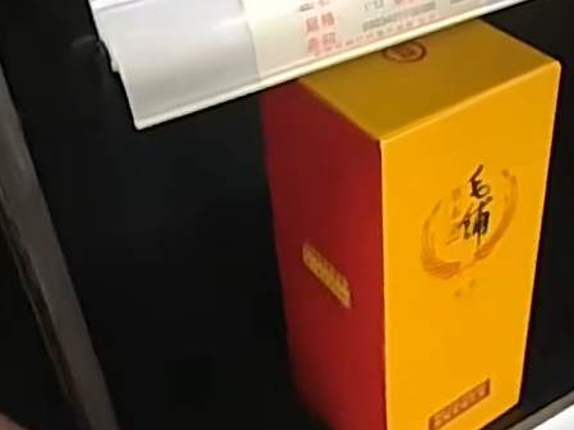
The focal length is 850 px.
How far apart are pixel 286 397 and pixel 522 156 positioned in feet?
0.841

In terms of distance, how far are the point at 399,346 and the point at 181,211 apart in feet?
0.703

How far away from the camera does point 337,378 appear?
0.457 m

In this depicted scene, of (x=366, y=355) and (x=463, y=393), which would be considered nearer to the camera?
(x=366, y=355)

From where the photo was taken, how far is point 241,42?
0.221 metres

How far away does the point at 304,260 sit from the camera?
43.7cm

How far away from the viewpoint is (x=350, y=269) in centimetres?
39.4

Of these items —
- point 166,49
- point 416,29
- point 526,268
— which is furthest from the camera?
point 526,268

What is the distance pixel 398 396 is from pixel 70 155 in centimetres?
25.7

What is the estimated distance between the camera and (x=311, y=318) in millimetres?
457

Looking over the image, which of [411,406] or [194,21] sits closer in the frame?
[194,21]

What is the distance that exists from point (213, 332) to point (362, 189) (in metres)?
0.244

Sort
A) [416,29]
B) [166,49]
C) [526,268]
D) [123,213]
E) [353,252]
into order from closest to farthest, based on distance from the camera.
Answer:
[166,49]
[416,29]
[353,252]
[526,268]
[123,213]

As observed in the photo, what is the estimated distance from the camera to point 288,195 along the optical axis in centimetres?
42.2

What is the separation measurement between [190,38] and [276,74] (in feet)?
0.086

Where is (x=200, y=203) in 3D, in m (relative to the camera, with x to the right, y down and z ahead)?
(-0.056, -0.008, 0.564)

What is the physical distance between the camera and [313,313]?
1.477 ft

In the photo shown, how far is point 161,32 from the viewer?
0.697 ft

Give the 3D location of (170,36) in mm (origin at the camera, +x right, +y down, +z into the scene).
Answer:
(-29, -45, 213)

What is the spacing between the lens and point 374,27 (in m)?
0.237

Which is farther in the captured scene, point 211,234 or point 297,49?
point 211,234

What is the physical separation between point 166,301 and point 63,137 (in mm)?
122

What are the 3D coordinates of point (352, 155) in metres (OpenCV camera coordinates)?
(0.027, -0.025, 0.346)
